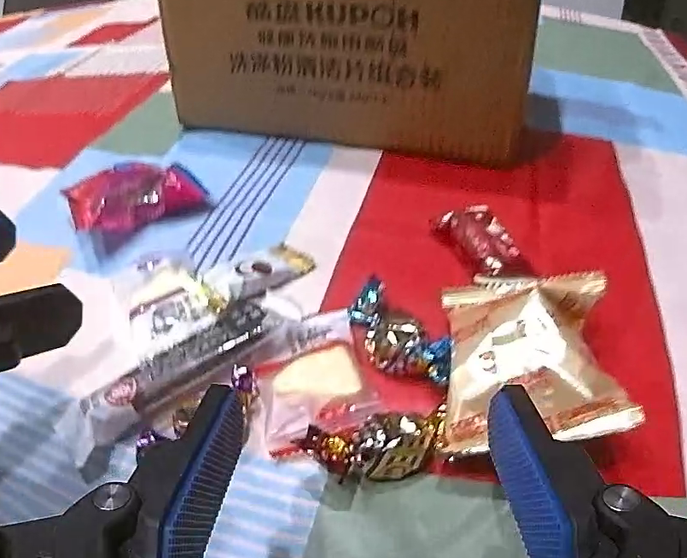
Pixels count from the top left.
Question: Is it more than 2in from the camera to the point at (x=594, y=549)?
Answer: yes

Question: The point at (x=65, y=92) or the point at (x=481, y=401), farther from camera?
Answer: point at (x=65, y=92)

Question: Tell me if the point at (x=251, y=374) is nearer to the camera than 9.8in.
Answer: yes

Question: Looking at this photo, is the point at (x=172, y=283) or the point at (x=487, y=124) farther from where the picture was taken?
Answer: point at (x=487, y=124)

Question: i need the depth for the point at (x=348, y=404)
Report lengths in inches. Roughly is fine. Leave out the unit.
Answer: 7

